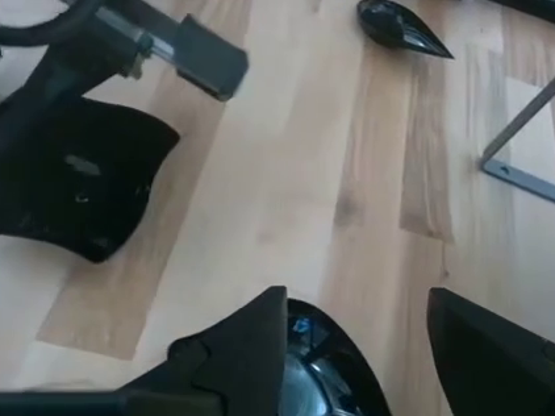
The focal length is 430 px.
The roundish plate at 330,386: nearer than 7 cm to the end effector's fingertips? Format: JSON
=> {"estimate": false}
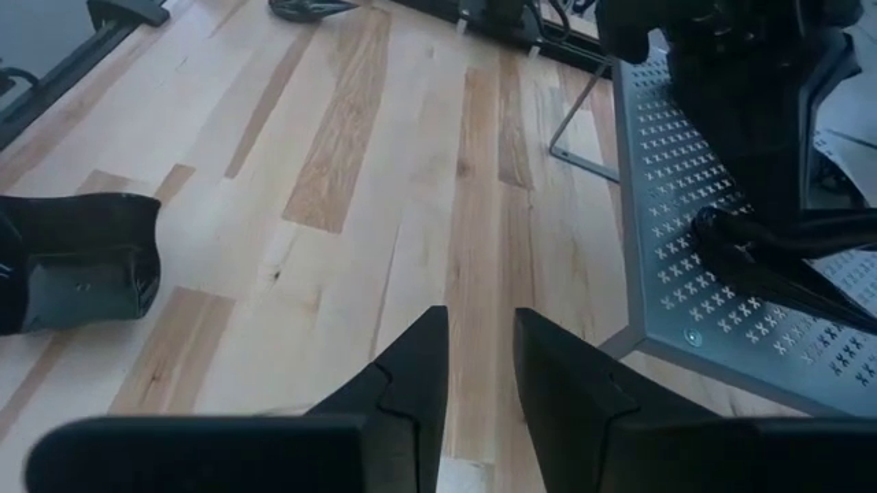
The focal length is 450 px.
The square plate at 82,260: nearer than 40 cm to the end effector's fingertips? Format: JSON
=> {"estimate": true}
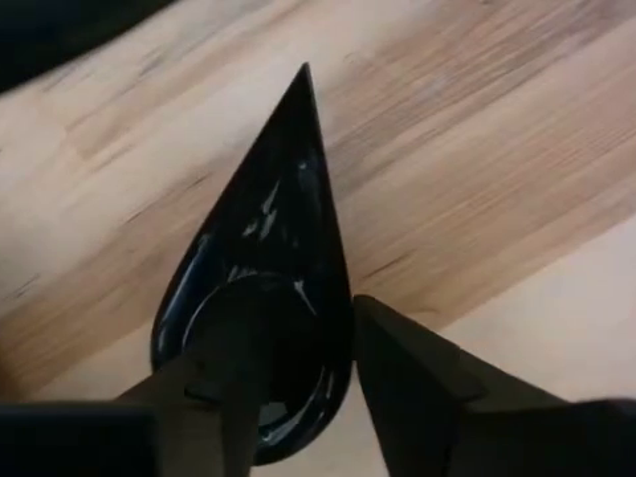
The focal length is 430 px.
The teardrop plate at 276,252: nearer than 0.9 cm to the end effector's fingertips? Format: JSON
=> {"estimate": false}
